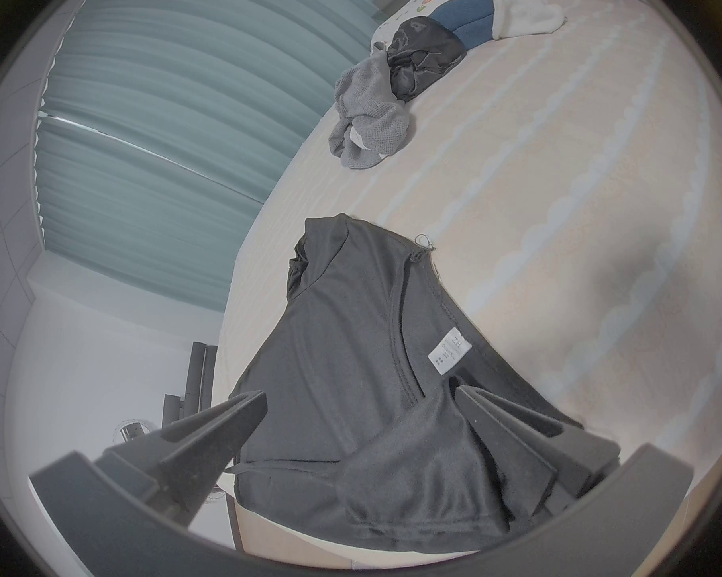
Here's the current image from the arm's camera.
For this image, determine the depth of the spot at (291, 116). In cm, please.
104.7 cm
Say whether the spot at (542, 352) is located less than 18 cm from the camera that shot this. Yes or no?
Yes
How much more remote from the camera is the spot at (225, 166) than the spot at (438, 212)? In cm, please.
97.6 cm
